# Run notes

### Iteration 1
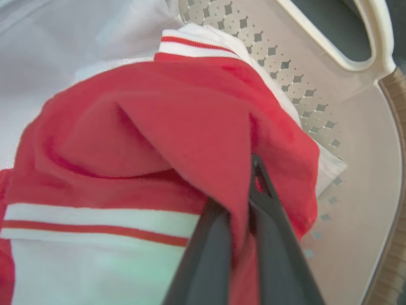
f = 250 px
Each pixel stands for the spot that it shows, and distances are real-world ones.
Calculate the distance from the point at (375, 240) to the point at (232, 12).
15 centimetres
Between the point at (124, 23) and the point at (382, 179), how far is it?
18 centimetres

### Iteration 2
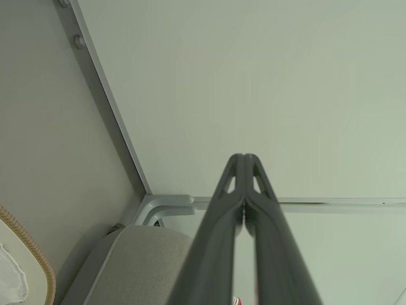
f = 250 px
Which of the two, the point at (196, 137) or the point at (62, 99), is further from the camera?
the point at (196, 137)
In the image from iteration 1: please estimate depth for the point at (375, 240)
11 centimetres
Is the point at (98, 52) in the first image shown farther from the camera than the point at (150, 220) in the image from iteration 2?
nope
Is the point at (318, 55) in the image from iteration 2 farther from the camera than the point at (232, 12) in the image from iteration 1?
yep
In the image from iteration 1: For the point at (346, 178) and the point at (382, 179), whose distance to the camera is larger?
the point at (346, 178)
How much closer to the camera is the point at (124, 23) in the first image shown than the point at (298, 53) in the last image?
40 centimetres
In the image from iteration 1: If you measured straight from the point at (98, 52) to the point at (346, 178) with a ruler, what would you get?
19 centimetres
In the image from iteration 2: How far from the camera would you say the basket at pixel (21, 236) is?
40 centimetres
